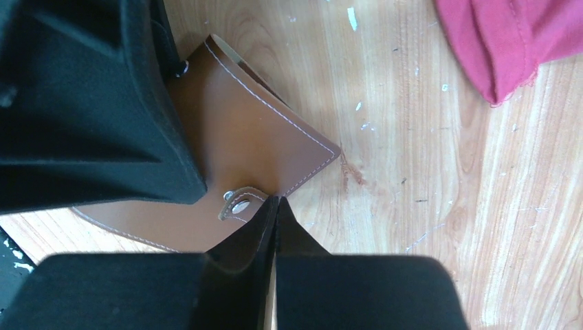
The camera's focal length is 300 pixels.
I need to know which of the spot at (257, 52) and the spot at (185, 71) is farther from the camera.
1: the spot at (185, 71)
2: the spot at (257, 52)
2
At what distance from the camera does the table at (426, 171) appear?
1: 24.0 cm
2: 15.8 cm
2
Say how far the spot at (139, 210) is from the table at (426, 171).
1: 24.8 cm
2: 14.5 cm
2
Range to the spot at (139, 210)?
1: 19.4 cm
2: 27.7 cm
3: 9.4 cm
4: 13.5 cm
4
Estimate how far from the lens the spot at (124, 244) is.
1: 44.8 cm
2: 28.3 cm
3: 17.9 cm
3
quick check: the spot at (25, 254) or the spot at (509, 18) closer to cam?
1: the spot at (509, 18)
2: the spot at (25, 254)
1
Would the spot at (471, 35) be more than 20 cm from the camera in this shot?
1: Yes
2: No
2
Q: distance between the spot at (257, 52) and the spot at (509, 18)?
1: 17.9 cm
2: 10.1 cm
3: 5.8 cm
2
